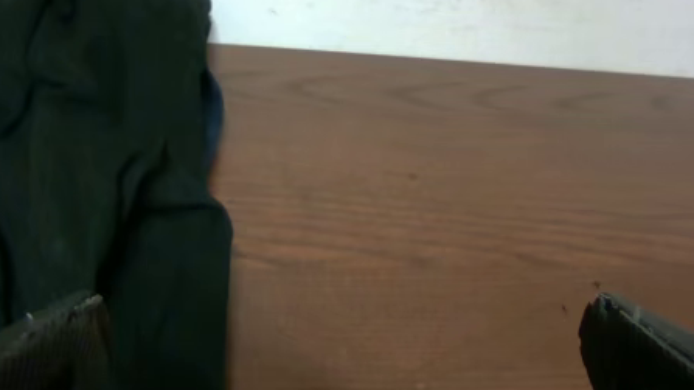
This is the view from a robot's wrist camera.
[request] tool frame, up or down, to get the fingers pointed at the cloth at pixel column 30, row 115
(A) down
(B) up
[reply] A
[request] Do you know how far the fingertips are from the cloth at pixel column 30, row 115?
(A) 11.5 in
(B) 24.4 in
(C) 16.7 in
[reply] A
